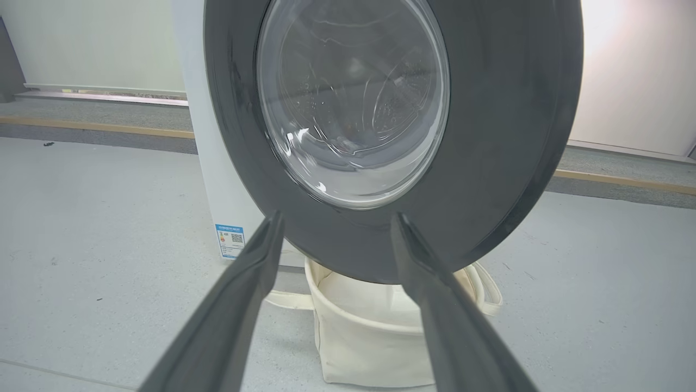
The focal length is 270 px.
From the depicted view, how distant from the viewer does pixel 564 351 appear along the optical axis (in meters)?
0.574

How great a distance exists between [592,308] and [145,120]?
1885 millimetres

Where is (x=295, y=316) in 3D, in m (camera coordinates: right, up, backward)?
(-0.117, -0.288, -0.601)

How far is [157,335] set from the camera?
54.8 cm

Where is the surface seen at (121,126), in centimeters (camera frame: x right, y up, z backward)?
(-115.2, 31.8, -132.3)

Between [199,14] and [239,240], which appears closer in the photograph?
[199,14]

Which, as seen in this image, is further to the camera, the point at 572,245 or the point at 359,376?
the point at 572,245

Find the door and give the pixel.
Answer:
(506, 136)

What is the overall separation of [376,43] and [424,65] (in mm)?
84

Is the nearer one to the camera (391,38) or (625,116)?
(391,38)

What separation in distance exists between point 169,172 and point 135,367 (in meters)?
0.881

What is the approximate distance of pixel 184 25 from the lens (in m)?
0.404

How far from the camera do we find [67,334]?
0.529 metres

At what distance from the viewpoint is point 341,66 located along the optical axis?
450mm

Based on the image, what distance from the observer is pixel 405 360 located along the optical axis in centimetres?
40.8

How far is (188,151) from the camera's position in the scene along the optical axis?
1359 millimetres

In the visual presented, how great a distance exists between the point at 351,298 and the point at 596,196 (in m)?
1.366

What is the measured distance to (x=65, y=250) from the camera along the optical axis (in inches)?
28.70
